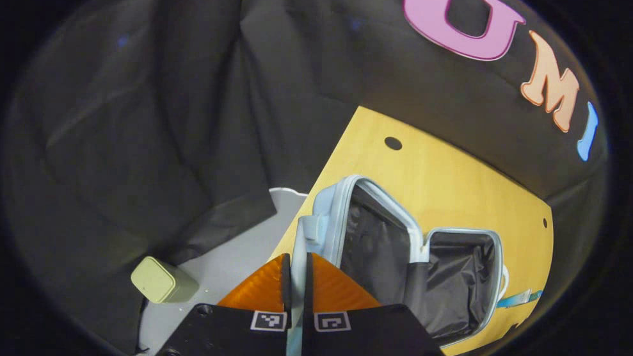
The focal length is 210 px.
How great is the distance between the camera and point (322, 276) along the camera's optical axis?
109mm

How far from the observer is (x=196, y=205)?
28.13 inches

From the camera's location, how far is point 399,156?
20.14 inches

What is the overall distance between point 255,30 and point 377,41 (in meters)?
0.351

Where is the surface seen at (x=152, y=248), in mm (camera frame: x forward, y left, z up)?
(579, 648, -332)

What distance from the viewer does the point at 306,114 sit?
2.422 ft

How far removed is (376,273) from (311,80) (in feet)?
2.084

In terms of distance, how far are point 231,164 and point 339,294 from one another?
2.567ft

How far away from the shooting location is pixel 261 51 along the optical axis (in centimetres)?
50.8

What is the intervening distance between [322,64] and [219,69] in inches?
12.24

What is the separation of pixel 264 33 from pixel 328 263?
65.5 cm

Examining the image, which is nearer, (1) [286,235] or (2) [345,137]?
(1) [286,235]

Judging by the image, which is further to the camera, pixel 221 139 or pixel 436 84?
pixel 221 139

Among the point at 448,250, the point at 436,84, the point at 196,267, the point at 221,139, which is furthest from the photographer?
the point at 196,267

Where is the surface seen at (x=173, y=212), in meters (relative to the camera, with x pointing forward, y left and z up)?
(0.606, 0.519, -0.147)

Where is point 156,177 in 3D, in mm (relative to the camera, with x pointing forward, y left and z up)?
(470, 469, -2)

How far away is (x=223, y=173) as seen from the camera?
769 millimetres

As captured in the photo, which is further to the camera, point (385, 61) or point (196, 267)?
point (196, 267)

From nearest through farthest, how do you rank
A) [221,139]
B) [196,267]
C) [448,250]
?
[448,250], [221,139], [196,267]

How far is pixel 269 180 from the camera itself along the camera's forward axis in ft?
3.787

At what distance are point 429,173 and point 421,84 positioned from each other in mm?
282

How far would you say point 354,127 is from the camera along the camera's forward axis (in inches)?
22.20

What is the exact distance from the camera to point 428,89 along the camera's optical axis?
470mm
